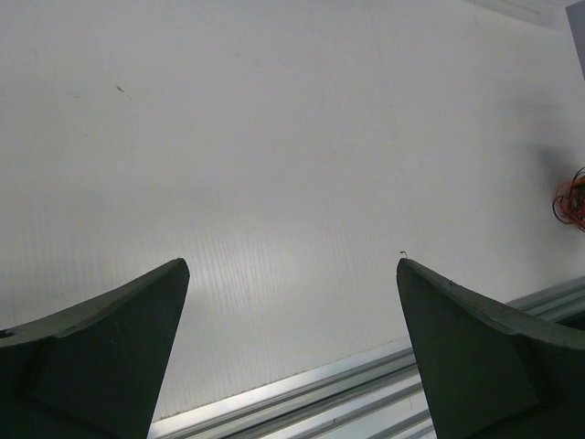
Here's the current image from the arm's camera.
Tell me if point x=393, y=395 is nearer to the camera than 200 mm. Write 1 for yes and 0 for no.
0
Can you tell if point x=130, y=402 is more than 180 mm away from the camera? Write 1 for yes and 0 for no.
0
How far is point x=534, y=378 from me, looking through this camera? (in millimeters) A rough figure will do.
roughly 65 mm
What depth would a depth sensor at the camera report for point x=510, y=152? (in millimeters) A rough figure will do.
roughly 523 mm
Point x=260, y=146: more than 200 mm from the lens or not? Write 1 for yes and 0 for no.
1
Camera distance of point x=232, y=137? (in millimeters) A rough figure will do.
roughly 333 mm
